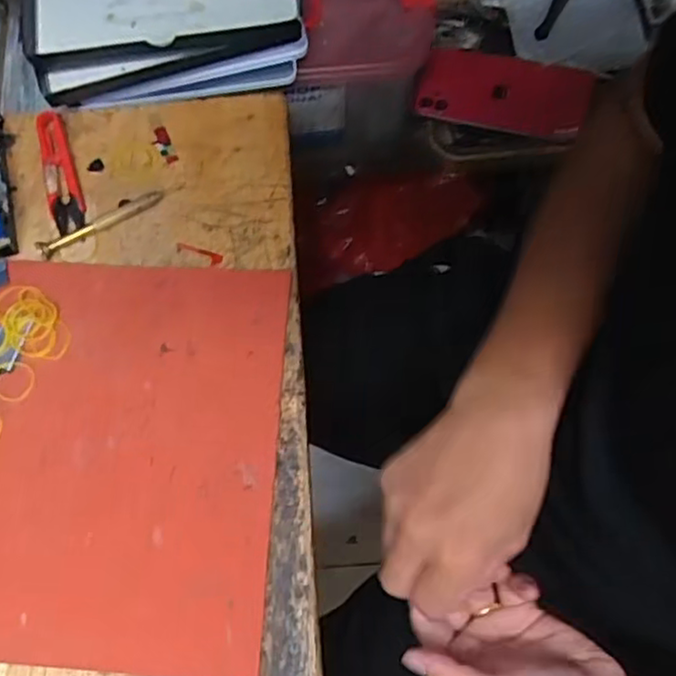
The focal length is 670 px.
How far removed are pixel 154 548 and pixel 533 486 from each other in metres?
0.223

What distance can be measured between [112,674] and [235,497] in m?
0.124

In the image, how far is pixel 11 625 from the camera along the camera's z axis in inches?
14.99

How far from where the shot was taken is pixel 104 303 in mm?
447

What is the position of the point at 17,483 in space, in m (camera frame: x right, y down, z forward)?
(-0.200, 0.091, 0.407)

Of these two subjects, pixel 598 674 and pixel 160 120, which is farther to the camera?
pixel 160 120

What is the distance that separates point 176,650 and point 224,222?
0.277 m

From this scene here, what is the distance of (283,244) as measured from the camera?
46.0 centimetres

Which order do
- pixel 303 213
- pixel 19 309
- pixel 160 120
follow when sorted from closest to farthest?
pixel 19 309 → pixel 160 120 → pixel 303 213

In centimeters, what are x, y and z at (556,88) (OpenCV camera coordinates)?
(18.6, -21.2, 59.2)

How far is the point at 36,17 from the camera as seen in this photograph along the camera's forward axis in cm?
47.5

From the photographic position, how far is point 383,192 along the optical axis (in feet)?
2.891

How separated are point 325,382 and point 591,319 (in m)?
0.318

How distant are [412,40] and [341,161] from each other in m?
0.153

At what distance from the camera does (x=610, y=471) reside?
479 millimetres

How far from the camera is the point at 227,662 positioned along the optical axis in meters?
0.376

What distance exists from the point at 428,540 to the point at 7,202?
0.357m

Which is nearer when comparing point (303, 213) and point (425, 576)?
point (425, 576)

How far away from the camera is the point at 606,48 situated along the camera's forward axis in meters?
0.593

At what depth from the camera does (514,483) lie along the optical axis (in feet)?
1.203

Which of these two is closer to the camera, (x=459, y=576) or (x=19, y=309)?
(x=459, y=576)

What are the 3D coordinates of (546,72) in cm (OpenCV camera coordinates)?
(17.9, -22.7, 59.6)

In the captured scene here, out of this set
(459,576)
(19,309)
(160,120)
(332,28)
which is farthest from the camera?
(332,28)
